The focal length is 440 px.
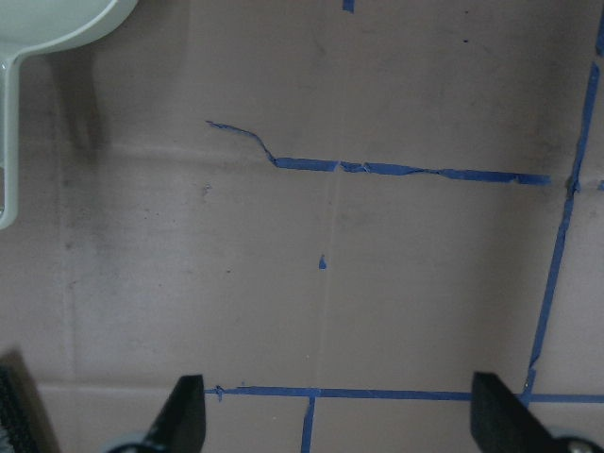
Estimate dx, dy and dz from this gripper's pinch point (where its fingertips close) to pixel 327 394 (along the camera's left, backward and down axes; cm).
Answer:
(-1.3, -30.7, 12.0)

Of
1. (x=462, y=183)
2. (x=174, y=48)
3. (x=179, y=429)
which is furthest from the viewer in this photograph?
(x=462, y=183)

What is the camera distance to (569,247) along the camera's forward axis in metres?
0.446

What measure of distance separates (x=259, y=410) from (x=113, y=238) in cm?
23.2

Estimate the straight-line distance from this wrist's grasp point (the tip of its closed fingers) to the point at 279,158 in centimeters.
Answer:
27.8

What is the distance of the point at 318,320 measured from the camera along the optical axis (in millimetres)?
447

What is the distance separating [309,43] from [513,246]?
281 mm

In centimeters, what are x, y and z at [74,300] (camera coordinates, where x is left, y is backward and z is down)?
(22.4, -42.7, 7.2)

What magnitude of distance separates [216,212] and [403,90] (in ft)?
0.676

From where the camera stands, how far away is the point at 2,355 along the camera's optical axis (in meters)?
0.435

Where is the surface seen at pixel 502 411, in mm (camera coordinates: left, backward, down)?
(-56, -123, 52)

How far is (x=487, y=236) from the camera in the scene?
438 millimetres

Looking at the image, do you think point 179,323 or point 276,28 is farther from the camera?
point 179,323

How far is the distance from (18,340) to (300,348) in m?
0.280

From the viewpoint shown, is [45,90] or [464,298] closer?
[45,90]

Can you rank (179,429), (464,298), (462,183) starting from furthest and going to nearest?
(464,298) > (462,183) > (179,429)

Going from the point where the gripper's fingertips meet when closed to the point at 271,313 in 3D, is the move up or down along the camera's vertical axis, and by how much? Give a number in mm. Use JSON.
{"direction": "down", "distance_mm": 30}

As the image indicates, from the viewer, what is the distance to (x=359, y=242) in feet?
1.415

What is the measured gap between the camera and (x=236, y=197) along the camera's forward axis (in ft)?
1.358

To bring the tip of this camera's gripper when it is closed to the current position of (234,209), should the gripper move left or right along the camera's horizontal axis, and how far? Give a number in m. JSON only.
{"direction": "left", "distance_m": 0.078}

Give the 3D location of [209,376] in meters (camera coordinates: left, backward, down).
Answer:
(0.097, -0.454, 0.155)

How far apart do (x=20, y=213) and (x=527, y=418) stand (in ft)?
1.434

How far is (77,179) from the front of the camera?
15.79 inches

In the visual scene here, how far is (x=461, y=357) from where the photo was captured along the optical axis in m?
0.467

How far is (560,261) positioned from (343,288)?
22.5cm

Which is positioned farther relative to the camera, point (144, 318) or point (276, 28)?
point (144, 318)

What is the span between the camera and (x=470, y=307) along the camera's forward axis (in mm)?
455
